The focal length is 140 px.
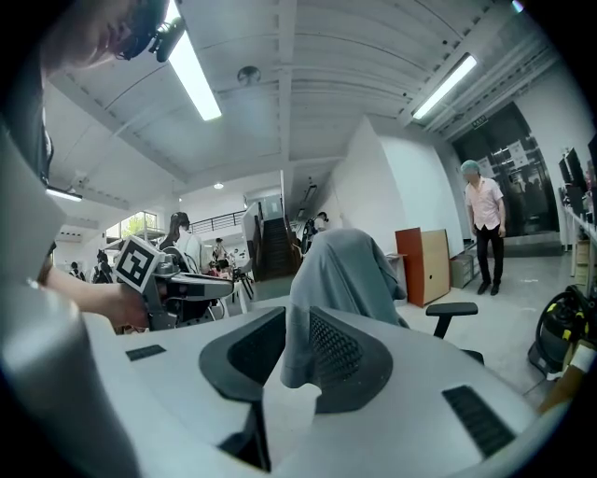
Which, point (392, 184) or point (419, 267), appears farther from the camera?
point (392, 184)

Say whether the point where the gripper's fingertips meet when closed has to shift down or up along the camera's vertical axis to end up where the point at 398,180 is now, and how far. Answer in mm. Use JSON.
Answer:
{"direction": "up", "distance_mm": 844}

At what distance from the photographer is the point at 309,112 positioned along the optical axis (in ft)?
5.416

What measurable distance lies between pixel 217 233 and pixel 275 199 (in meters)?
4.022

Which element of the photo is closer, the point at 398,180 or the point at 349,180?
the point at 398,180

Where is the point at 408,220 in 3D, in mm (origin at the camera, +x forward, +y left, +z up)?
(1586, -1442, 227)

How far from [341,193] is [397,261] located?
7.195 feet

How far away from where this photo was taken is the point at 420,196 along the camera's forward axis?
1649 millimetres

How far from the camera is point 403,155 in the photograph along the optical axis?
1.696m

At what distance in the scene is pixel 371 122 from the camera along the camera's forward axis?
1.703m

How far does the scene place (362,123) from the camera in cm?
185.0

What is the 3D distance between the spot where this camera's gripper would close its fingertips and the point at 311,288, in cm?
32.3

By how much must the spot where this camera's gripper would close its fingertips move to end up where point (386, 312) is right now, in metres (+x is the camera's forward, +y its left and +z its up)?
(0.389, -0.374, -0.259)

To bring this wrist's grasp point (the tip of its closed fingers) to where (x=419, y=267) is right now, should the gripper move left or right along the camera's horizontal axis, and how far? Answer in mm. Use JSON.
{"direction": "right", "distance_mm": 1519}

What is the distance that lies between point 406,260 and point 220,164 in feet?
11.581

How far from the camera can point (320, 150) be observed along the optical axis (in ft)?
8.720

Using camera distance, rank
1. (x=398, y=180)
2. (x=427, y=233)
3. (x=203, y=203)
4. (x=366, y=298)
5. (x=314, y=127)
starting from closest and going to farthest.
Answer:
(x=366, y=298) < (x=427, y=233) < (x=398, y=180) < (x=314, y=127) < (x=203, y=203)

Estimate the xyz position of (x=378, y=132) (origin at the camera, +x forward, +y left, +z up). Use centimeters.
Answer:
(169.4, -121.7, 162.4)

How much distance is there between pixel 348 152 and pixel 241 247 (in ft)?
23.766

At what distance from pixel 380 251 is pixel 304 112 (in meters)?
2.162

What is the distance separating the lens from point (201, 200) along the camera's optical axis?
24.469 feet

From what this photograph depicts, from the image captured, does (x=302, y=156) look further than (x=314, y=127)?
Yes

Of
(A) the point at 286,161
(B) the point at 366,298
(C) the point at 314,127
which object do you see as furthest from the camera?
(A) the point at 286,161

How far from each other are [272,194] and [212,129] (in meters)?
6.567

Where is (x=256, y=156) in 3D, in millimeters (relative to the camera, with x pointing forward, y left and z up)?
(2434, 804, 1568)

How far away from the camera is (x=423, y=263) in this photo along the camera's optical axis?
137.2 centimetres

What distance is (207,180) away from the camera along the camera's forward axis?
2.408m
